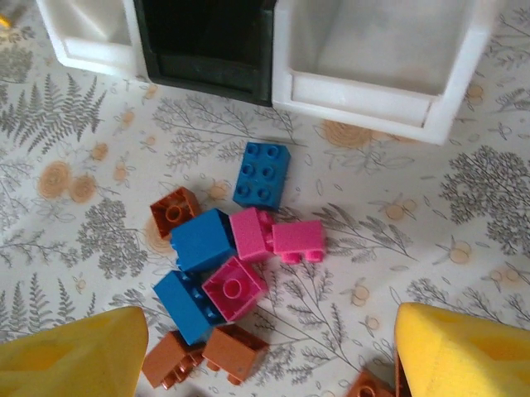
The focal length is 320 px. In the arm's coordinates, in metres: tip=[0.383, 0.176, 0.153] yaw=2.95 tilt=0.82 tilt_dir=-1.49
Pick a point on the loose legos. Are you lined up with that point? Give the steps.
Loose legos: pixel (232, 248)
Going straight down, the gripper lands at: (326, 315)
Offset right in the picture ≈ -0.055 m
Offset up in the picture ≈ 0.044 m
Picture right, in the arm's axes = (cos(yaw), sin(yaw)) = (cos(2.95), sin(2.95)) = (-0.982, 0.190)
Picture up, in the arm's axes = (-sin(yaw), cos(yaw)) = (-0.190, -0.982)
Move = offset right × picture right + offset up × picture up = -0.055 × (-0.982, 0.190) + 0.044 × (-0.190, -0.982) = (0.046, -0.054) m
Goal = tip + move = (0.383, 0.176) + (0.046, -0.054) = (0.429, 0.122) m
Distance to move = √(0.046² + (-0.054)²) = 0.071 m
Lined up (within 0.02 m)? 0.071 ≥ 0.02, so no
